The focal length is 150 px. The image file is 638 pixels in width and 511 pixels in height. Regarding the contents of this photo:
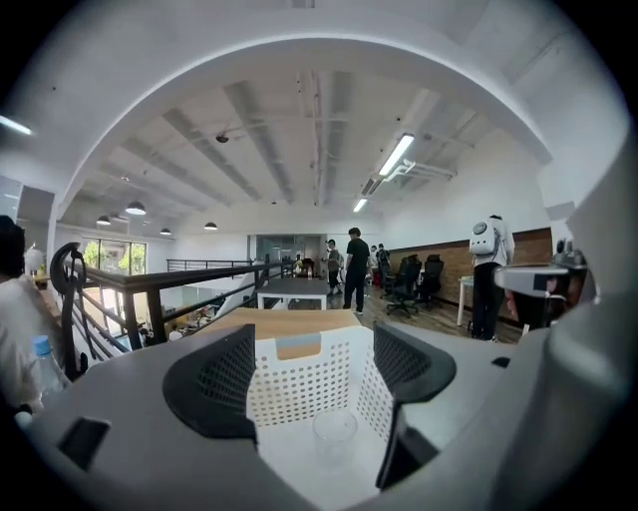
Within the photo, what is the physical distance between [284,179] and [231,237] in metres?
3.23

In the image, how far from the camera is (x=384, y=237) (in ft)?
19.87

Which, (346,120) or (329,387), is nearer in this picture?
(329,387)

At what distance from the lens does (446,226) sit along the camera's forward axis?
2.91 m

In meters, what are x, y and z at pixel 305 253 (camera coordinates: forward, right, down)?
(6.186, -0.479, 0.095)

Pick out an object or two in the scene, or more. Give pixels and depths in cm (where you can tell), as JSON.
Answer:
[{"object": "clear plastic cup", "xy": [333, 431]}, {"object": "white perforated basket", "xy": [299, 384], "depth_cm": 23.5}]

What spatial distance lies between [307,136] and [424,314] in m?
4.38

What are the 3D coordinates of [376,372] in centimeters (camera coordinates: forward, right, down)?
(22.1, 10.9, 22.6)

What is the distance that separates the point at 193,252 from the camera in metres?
5.44

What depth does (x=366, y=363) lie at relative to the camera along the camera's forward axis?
25.3 centimetres

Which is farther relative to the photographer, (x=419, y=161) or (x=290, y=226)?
(x=290, y=226)

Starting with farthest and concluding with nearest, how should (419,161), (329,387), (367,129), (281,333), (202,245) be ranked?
(202,245) → (419,161) → (367,129) → (281,333) → (329,387)

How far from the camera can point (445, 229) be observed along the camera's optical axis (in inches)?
116.25

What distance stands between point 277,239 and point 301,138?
4121mm

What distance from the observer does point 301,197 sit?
5.88 m

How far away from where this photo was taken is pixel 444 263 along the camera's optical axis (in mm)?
2872

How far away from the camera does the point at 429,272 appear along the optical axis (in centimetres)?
300.9

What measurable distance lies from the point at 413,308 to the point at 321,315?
298.0 centimetres
